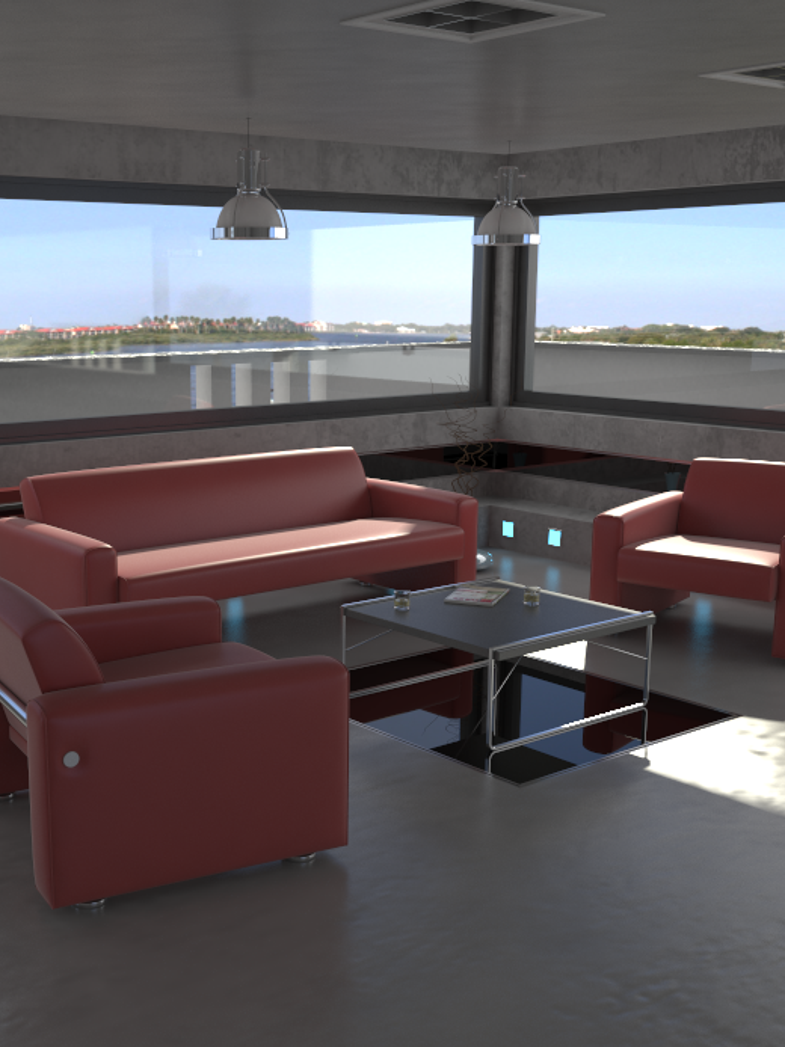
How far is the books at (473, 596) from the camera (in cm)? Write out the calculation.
Edge pixels: (445, 600), (508, 589)
Physical size ≈ 30.2 cm
Size in the image = √((508 - 445)² + (600 - 589)²) = 64 px
Focal length ≈ 1340 px
Distance = focal length · physical size / size in the image = 1340 · 30.2 / 64 = 632.3 cm
